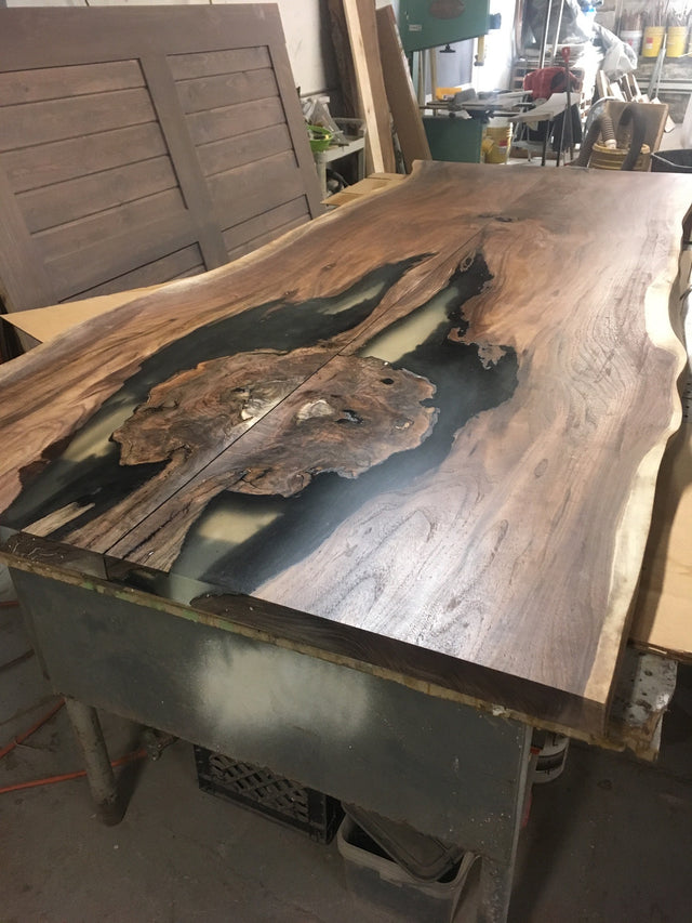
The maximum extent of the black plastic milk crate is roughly 1.1 feet.
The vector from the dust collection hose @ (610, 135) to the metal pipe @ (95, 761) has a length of 13.4 feet.
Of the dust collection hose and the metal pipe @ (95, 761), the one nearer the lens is the metal pipe.
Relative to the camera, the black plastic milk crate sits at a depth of 6.9 feet.
